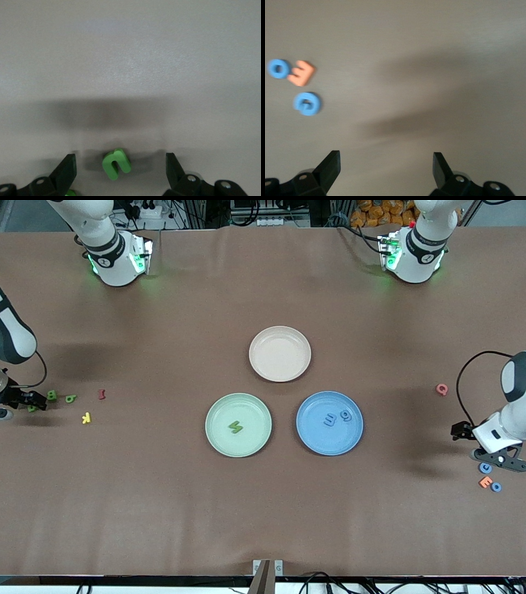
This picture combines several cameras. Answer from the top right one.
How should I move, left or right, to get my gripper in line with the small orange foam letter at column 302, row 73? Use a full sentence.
Measured against the claw, the small orange foam letter at column 302, row 73 lies left.
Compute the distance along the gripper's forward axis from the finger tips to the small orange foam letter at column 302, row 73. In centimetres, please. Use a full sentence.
The small orange foam letter at column 302, row 73 lies ahead of the gripper tips, along the gripper axis, by 5.2 cm.
